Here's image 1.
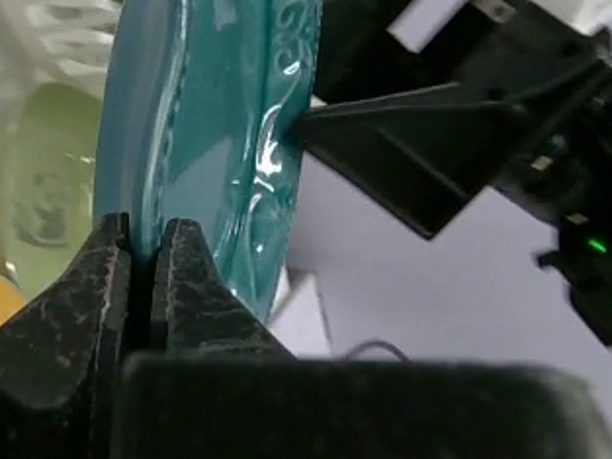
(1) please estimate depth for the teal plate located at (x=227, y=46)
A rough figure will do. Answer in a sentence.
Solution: The image puts the teal plate located at (x=227, y=46) at a depth of 19 centimetres.
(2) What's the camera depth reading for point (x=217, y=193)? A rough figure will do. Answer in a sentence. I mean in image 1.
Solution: Point (x=217, y=193) appears at a camera distance of 22 centimetres.
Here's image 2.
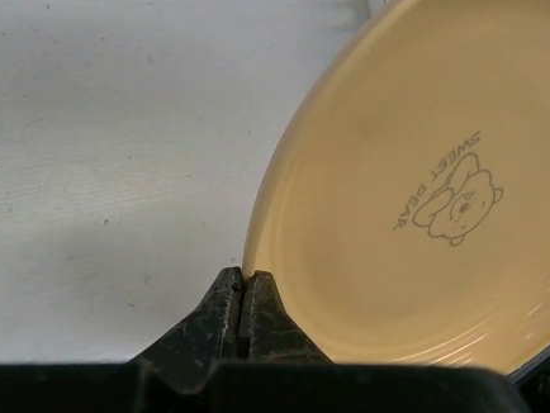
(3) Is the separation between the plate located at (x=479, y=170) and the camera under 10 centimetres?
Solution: No.
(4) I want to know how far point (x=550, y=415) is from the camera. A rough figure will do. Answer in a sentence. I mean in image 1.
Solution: The scene depth at point (x=550, y=415) is 4 centimetres.
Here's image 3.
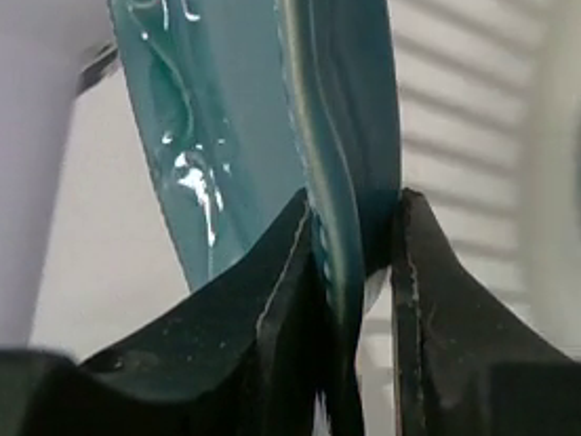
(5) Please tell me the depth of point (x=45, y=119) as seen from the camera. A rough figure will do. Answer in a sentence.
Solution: The scene depth at point (x=45, y=119) is 105 centimetres.
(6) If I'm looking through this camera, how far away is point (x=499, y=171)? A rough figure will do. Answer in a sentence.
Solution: Along the camera's viewing axis, point (x=499, y=171) is 42 centimetres out.
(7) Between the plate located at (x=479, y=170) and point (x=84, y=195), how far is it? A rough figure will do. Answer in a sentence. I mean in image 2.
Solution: The plate located at (x=479, y=170) lies at a distance from point (x=84, y=195) of about 23 centimetres.
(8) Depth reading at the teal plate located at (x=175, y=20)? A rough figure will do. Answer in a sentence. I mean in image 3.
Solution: Measured from the camera, the teal plate located at (x=175, y=20) is 24 centimetres away.
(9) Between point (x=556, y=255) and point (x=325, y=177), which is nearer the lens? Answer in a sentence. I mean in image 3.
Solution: Point (x=325, y=177) and point (x=556, y=255) differ in depth, and the closer of them is point (x=325, y=177).
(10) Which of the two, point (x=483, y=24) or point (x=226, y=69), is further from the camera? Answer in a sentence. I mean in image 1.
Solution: Of point (x=483, y=24) and point (x=226, y=69), the one farther from the camera is point (x=483, y=24).
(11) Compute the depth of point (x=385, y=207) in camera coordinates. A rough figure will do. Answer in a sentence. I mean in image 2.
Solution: The image puts point (x=385, y=207) at a depth of 18 centimetres.
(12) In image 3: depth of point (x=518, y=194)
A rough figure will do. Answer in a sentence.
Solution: From where the picture was taken, point (x=518, y=194) is about 43 centimetres away.
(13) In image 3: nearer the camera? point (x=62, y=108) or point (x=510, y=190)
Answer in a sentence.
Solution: Of point (x=62, y=108) and point (x=510, y=190), the lower depth value goes to point (x=510, y=190).
